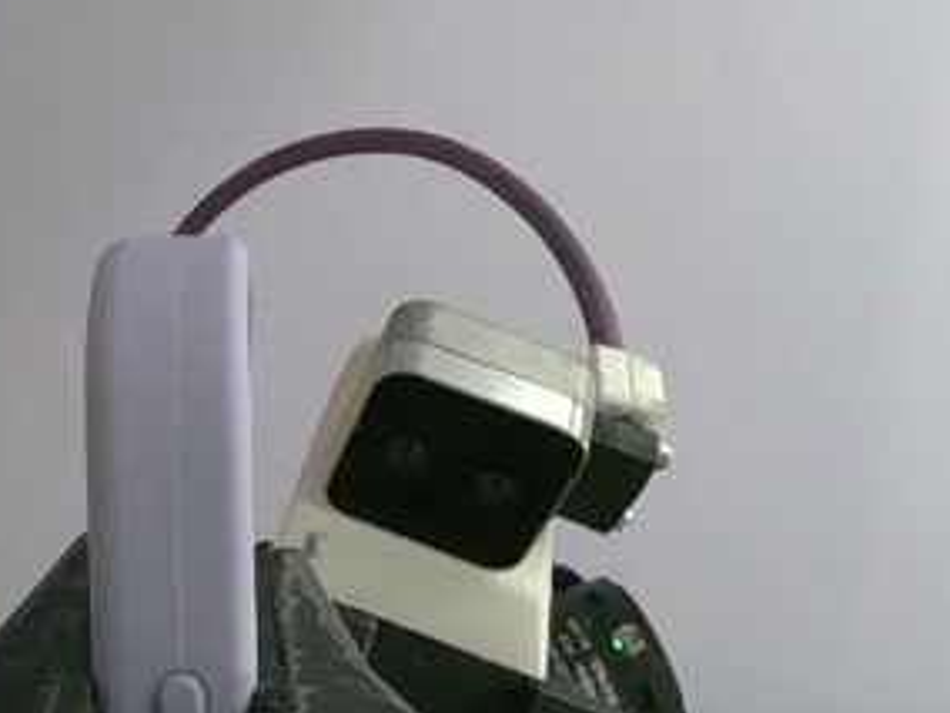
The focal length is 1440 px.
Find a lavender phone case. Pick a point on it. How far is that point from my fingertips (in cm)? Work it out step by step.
Where the fingertips would meet: pixel (191, 567), depth ~ 14.8 cm
Lavender phone case: pixel (168, 420), depth ~ 10.9 cm
Ahead = object depth - fingertip depth = 10.9 - 14.8 = -3.9 cm
Right of the fingertips ~ 0.0 cm
Down from the fingertips ~ -1.8 cm
Distance = sqrt(ahead**2 + right**2 + down**2) = sqrt((-3.9)**2 + 0.0**2 + (-1.8)**2) = 4.3 cm
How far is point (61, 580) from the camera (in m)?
0.126
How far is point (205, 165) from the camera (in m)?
0.793
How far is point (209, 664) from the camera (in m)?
0.104
